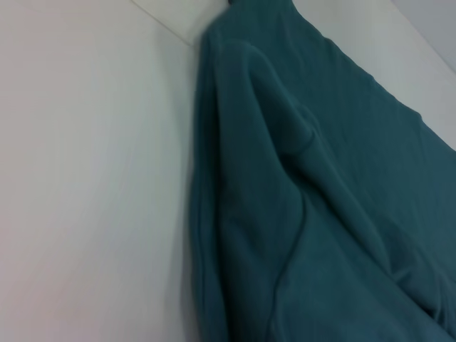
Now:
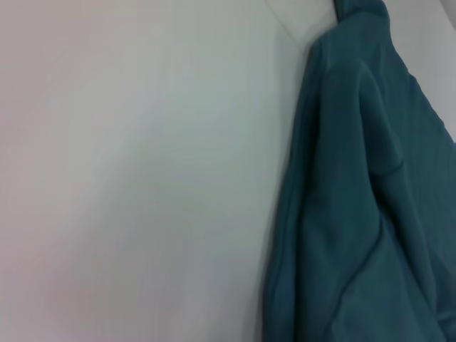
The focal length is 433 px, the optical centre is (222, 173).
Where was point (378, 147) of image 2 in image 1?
[284, 126]
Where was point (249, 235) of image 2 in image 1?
[155, 258]
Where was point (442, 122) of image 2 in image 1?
[372, 77]
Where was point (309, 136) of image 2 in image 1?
[212, 132]
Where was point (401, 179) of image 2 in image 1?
[316, 152]
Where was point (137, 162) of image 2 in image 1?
out of view
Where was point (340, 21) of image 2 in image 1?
[232, 3]
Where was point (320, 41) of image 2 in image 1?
[209, 30]
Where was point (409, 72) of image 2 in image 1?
[323, 35]
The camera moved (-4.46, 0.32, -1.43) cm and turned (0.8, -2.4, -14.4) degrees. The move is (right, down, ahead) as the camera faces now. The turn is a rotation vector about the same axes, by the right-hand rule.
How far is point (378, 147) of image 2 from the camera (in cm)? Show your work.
Match in image 1: (284, 126)
Lens distortion: small
Corrected for the turn = (284, 126) rotated by (-0.8, 2.4, 14.4) degrees = (311, 151)
Disparity in x = 311 - 378 = -67 px
Pixels from centre = 311 - 222 = 89 px
Depth = (focal length * move right - pixels from centre * move ahead) / disparity = (433 * (-4.46) - 89 * (-1.43)) / (-67) = (-1931.18 - (-127.27)) / (-67) = -1803.91 / (-67) = 26.9 cm
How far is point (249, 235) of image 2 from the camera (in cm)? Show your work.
Match in image 1: (155, 258)
Lens distortion: small
Corrected for the turn = (155, 258) rotated by (-0.8, 2.4, 14.4) degrees = (153, 247)
Disparity in x = 153 - 249 = -96 px
Pixels from centre = 153 - 222 = -69 px
Depth = (focal length * move right - pixels from centre * move ahead) / disparity = (433 * (-4.46) - (-69) * (-1.43)) / (-96) = (-1931.18 - 98.67) / (-96) = -2029.85 / (-96) = 21.1 cm
